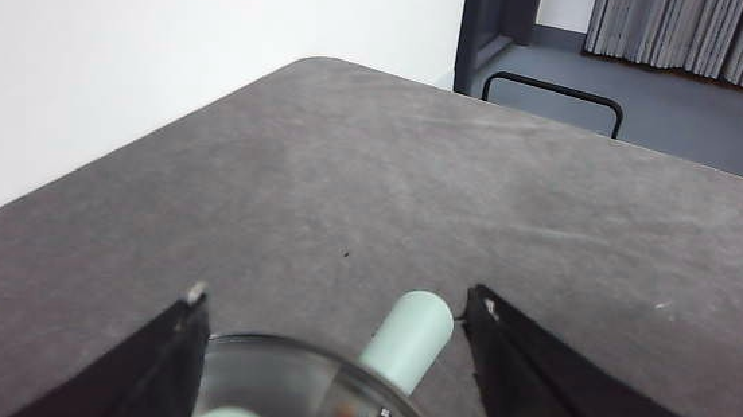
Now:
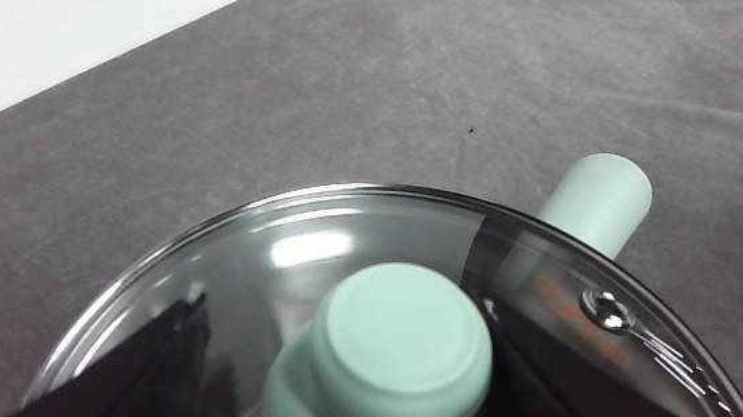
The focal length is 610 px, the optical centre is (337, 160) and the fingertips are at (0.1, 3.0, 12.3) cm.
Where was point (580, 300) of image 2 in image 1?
out of view
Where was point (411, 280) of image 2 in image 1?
out of view
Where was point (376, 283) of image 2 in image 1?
out of view
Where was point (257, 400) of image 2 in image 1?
out of view
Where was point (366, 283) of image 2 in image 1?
out of view
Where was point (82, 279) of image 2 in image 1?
out of view
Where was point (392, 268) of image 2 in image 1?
[222, 413]
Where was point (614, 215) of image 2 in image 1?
[421, 344]
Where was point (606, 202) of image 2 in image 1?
[416, 333]
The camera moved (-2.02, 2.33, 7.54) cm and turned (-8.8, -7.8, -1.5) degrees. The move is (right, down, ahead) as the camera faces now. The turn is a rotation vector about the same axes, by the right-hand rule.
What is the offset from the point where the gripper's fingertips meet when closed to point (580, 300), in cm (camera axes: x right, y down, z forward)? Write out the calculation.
Same point in image 1: out of view, so can't triangulate
Estimated depth ≈ 15.6 cm
Right of the camera = (x − centre x) × depth / focal length = (580 − 337) × 15.6 / 610 = 6.2 cm
Down from the camera = (y − centre y) × depth / focal length = (300 − 160) × 15.6 / 610 = 3.6 cm
From the fingertips = (right, down, depth) − fingertips = (6.2, 3.6, 15.6) − (0.1, 3.0, 12.3) = (6.1, 0.6, 3.3) cm
Between the fingers? no
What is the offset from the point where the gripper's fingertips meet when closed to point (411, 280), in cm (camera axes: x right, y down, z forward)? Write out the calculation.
Same point in image 1: out of view, so can't triangulate
Estimated depth ≈ 10.8 cm
Right of the camera = (x − centre x) × depth / focal length = (411 − 337) × 10.8 / 610 = 1.3 cm
Down from the camera = (y − centre y) × depth / focal length = (280 − 160) × 10.8 / 610 = 2.1 cm
From the fingertips = (right, down, depth) − fingertips = (1.3, 2.1, 10.8) − (0.1, 3.0, 12.3) = (1.2, -0.9, -1.5) cm
Between the fingers? maybe
